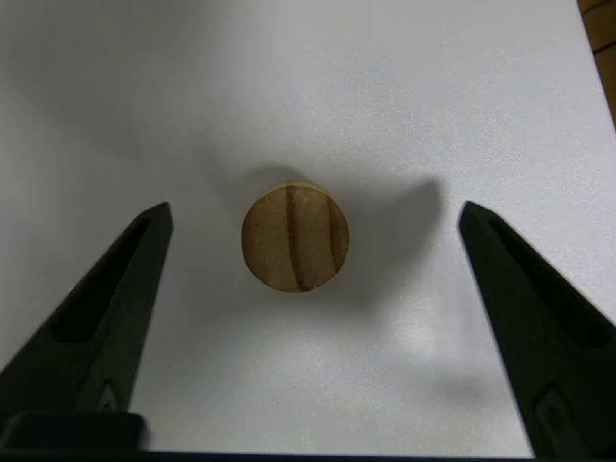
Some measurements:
**Question:** Can you estimate how far the unlabelled-looking striped cylinder near (x=294, y=238) is from point (x=605, y=253)? Tell me briefly.
**Answer:** Around 4.5 inches, point to point.

**Question:** Tell me the distance from the viewpoint to the unlabelled-looking striped cylinder near (x=294, y=238). Answer in a sentence.
**Answer:** It's 4.9 inches away.

**Question:** How much distance lies between point (x=117, y=57) and point (x=174, y=71), point to point? Answer in a sentence.
**Answer:** My estimate is 0.8 inches.

**Question:** Give me the range from the camera to point (x=605, y=253). Answer in a sentence.
**Answer:** It's 6.1 inches away.

**Question:** Work out how far point (x=574, y=130) is from point (x=593, y=112). Tell me briefly.
**Answer:** About 0.3 inches apart.

**Question:** Estimate depth: point (x=22, y=297). Tell me briefly.
**Answer:** Depth: 5.7 inches.

**Question:** i need the depth for point (x=174, y=71)
Tell me briefly.
**Answer:** Approximately 5.4 inches.

**Question:** Could you estimate how far point (x=593, y=112) is from the camera? Tell me briefly.
**Answer:** Maybe 5.8 inches.

